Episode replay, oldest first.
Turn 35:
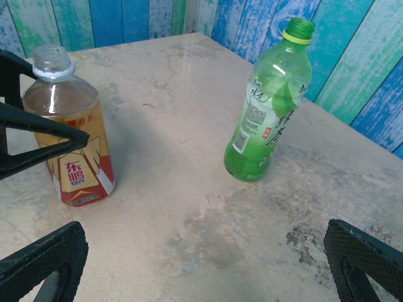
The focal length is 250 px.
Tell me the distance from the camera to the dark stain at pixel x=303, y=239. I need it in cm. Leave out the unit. 31.8
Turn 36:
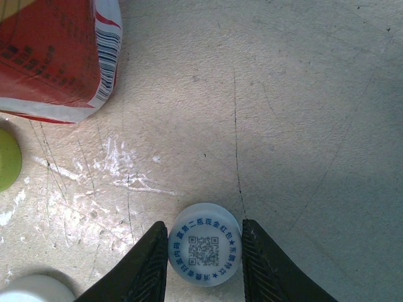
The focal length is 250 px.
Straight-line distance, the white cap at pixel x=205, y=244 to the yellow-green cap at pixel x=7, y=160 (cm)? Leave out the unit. 9.0
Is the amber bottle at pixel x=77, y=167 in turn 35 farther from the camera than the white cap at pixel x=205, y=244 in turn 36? Yes
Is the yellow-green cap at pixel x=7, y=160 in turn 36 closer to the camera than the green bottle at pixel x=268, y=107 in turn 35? Yes
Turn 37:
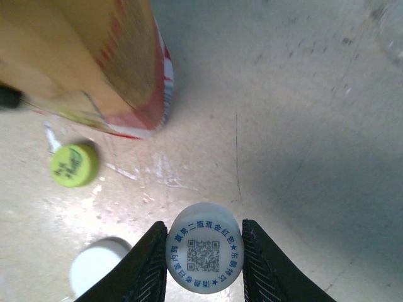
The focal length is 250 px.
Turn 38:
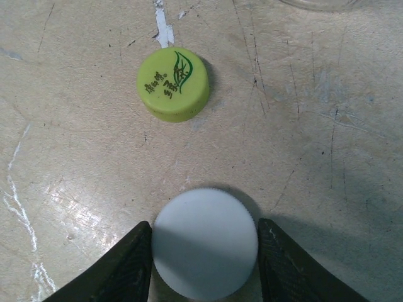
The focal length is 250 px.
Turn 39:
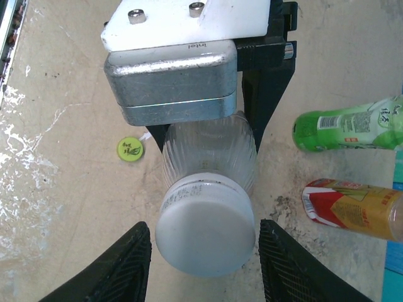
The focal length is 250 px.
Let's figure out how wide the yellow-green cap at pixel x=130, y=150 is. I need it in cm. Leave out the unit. 3.1
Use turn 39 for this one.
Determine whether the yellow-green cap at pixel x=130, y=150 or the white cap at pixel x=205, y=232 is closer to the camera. white cap
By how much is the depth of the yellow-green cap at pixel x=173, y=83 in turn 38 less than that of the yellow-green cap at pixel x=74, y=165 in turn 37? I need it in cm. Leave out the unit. 6.5
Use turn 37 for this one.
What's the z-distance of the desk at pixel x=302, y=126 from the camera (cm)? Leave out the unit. 16.5
